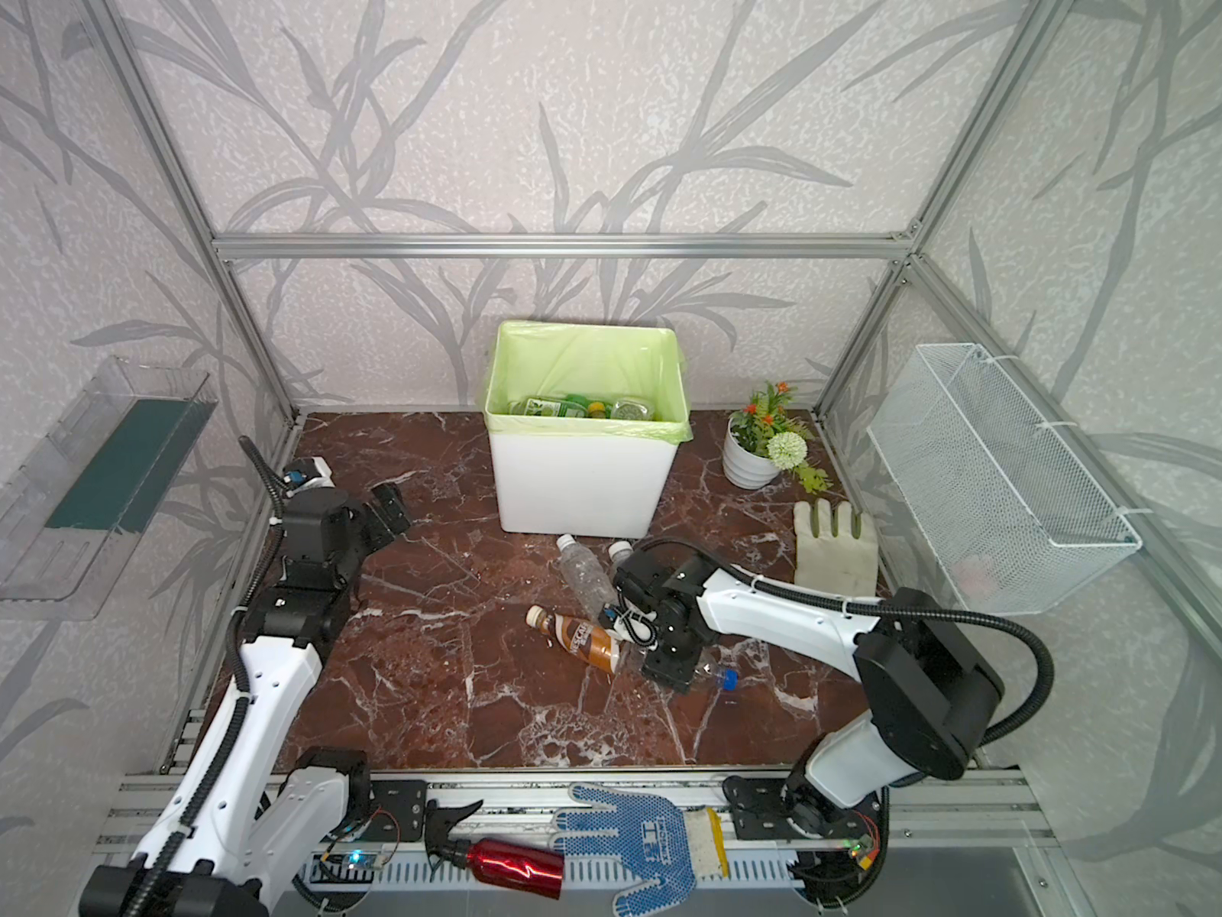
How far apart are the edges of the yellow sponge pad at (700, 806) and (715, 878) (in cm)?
7.7
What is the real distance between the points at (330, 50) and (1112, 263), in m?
1.029
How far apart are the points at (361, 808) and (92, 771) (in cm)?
37.1
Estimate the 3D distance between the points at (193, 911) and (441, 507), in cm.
74.3
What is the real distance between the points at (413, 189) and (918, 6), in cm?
74.3
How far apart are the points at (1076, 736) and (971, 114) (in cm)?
86.5
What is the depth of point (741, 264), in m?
1.035
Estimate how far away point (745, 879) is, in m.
0.706
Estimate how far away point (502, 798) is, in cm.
76.6
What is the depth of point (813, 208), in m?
0.950
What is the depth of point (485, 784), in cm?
78.4
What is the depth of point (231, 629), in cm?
53.7
